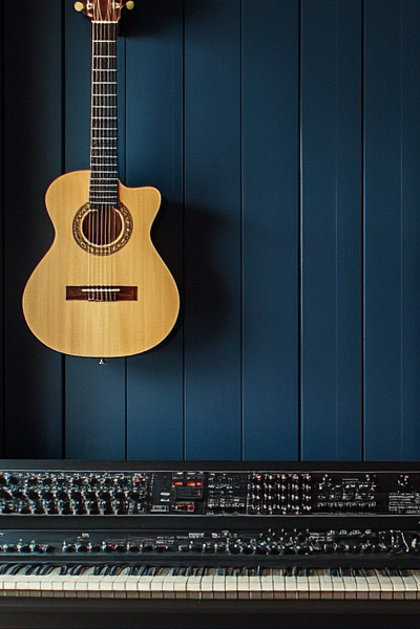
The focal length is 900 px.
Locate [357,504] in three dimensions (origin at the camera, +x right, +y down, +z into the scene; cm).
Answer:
(36, 46, 213)

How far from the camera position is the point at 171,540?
2.12 m

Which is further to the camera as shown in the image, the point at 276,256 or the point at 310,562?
the point at 276,256

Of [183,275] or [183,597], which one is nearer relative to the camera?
[183,597]

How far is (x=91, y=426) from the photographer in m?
2.52

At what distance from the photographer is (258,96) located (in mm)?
2549

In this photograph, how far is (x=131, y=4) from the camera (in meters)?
2.50

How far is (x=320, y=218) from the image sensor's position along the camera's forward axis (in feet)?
8.21

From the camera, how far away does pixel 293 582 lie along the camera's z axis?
1943mm

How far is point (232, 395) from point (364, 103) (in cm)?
89

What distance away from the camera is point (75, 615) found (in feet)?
6.40

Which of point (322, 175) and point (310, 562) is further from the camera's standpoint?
point (322, 175)

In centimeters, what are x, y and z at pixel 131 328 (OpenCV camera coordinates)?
(-20, 4, 238)

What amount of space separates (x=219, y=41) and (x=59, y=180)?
0.60 m

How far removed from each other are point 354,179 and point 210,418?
0.77 m

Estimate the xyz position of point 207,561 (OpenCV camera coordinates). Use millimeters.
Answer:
(-7, 579, 2075)

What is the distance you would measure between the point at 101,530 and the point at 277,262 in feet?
2.86

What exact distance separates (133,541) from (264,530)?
311mm

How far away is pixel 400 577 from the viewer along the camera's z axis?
1965mm

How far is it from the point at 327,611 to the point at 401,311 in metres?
0.90

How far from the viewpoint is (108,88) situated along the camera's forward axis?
2.48m
